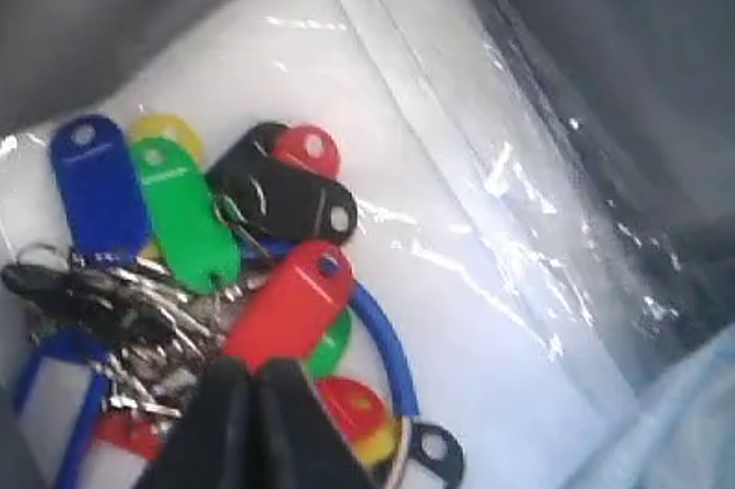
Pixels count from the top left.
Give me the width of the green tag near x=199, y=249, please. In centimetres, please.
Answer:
1.9
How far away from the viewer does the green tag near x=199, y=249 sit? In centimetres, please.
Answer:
25.0
